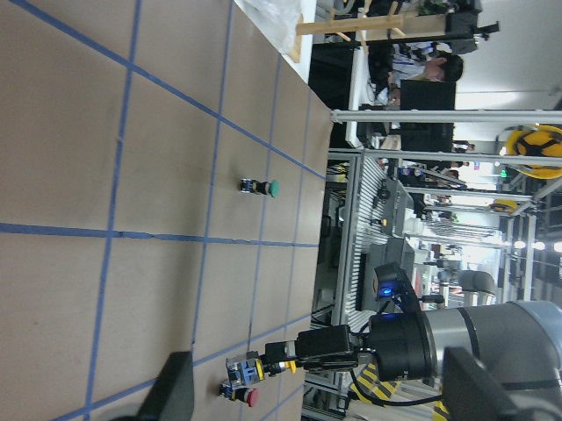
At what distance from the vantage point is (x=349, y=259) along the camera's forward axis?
199.2 cm

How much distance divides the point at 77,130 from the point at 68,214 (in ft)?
0.35

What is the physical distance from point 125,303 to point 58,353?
11.6cm

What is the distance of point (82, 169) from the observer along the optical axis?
0.52 metres

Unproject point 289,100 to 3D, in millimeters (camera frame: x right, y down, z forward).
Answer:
(16, -301, 1094)

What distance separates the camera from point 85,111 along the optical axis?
51.4 centimetres

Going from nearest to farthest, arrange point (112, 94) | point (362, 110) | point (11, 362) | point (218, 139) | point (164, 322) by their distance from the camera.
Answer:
point (11, 362), point (112, 94), point (164, 322), point (218, 139), point (362, 110)

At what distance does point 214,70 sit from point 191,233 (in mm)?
310

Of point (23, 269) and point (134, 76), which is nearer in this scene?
point (23, 269)

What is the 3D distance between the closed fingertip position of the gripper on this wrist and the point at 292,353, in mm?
352

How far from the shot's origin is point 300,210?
126.0cm

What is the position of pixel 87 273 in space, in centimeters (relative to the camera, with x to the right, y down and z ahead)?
(-26.0, 8.1, 54.1)

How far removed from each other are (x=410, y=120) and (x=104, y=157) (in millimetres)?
1110

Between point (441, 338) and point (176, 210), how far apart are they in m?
0.46

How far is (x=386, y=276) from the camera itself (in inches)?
19.95

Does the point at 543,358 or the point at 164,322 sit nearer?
the point at 543,358

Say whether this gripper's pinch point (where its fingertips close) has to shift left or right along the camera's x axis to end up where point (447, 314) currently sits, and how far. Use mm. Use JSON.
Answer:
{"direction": "right", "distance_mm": 173}

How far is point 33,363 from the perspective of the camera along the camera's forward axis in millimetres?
481

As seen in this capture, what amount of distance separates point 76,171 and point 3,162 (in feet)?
0.30

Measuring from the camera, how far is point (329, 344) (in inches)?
18.59

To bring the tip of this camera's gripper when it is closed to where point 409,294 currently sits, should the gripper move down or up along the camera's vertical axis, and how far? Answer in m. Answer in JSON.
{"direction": "down", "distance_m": 0.041}

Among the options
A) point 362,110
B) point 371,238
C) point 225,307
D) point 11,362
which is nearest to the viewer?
point 11,362

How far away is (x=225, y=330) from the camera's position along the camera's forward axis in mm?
893

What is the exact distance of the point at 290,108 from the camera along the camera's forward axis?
110.5 cm

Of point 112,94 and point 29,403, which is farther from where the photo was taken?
point 112,94

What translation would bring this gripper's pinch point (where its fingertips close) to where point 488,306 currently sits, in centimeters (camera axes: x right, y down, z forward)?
(22.1, 5.0, 30.3)

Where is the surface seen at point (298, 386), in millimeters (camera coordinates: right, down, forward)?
(50, 594, 1387)
